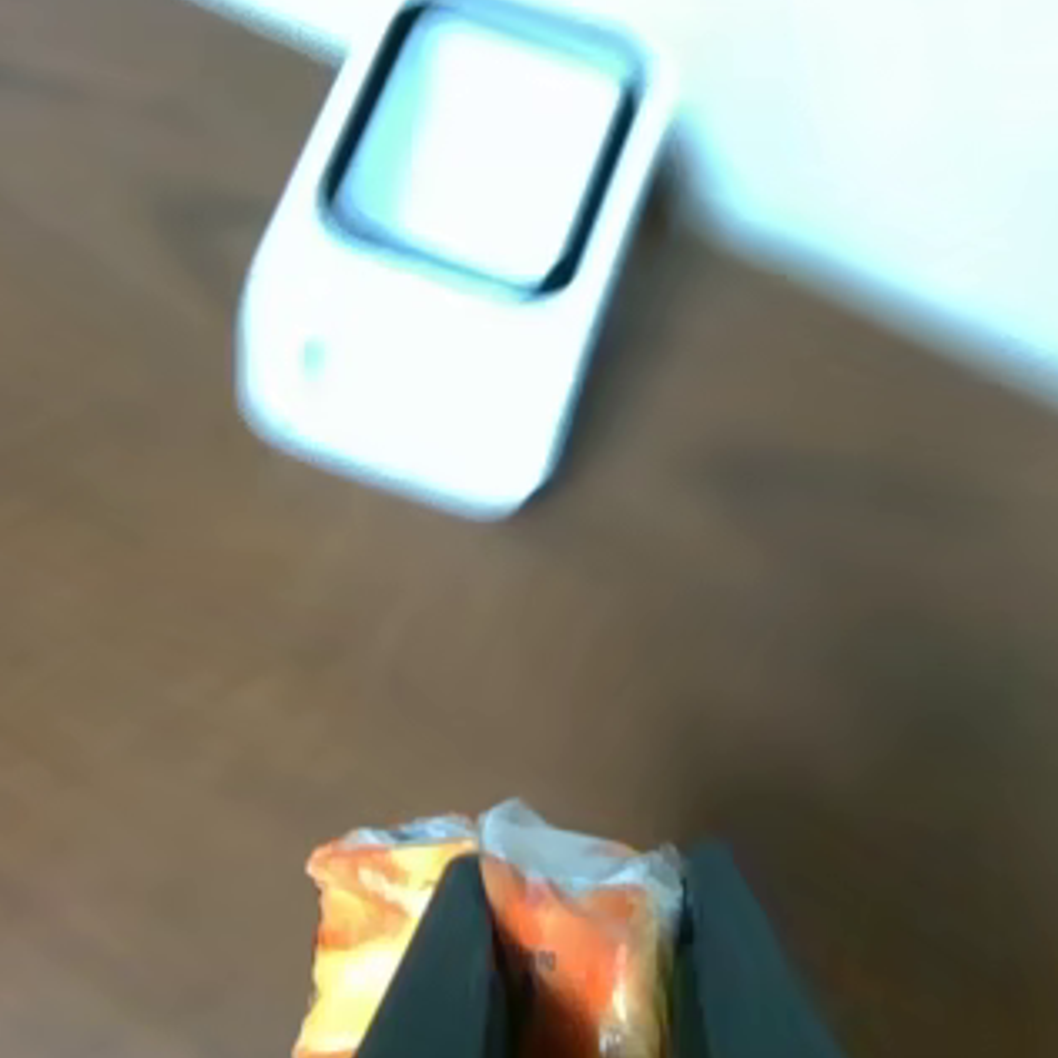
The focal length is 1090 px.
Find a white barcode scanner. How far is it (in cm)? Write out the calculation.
Position in the image: (450, 232)
Endpoints: (289, 186), (606, 294)
Size in the image = √((606 − 289)² + (294 − 186)²) = 335 px
Actual size ≈ 8.9 cm
Distance from the camera = focal length × actual size / size in the image = 1090 × 8.9 / 335 = 29.0 cm
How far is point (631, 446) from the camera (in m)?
0.352
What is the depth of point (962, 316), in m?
0.384
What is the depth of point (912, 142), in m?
0.344
